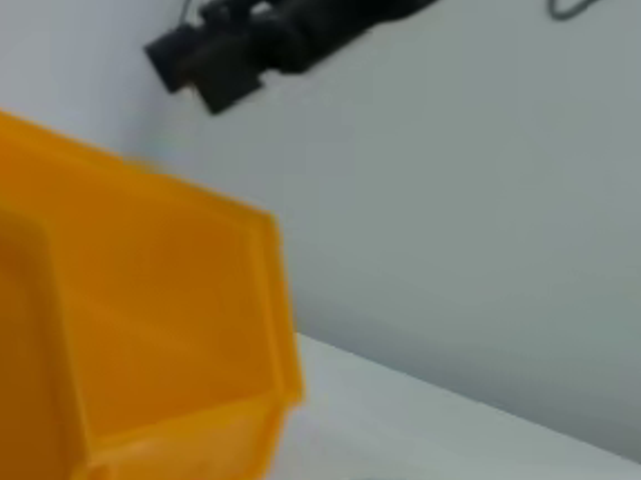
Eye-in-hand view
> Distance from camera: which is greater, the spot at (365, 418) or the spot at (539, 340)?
The spot at (539, 340).
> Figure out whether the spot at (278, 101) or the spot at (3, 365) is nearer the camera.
The spot at (3, 365).
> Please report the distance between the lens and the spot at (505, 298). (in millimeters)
856 mm.
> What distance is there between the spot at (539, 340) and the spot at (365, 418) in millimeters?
173 mm.
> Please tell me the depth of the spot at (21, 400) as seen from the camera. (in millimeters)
406 mm.
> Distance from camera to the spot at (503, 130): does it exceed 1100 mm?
No.
